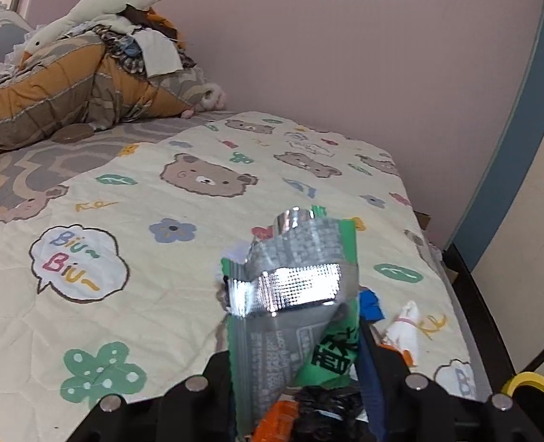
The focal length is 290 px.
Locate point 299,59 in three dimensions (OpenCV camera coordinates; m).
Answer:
(0.131, -0.928, 1.498)

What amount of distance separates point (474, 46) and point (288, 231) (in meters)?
1.881

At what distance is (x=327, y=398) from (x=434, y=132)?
169.6cm

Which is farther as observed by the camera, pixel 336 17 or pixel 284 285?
pixel 336 17

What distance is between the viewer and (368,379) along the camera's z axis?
0.261ft

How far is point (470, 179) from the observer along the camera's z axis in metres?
1.531

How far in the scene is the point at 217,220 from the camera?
0.528 m

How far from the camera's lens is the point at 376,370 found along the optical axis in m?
0.075

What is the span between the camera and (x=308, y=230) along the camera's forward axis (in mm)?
91

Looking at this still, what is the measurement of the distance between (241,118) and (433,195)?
4.057 feet

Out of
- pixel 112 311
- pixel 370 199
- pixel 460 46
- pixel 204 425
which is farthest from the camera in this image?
pixel 460 46

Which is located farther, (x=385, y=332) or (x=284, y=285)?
(x=385, y=332)

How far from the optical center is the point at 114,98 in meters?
0.973

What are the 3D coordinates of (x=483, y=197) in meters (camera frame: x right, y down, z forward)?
(1.267, -0.181, 1.443)

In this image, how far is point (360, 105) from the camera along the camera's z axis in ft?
5.040

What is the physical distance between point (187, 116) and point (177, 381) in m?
1.322

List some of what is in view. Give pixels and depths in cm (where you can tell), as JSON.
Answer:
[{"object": "patterned quilt", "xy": [65, 312], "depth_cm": 26.9}, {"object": "black bag", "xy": [329, 431], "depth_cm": 18.4}, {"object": "plush goose", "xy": [99, 5]}]

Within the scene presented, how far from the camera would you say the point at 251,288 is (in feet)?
0.275
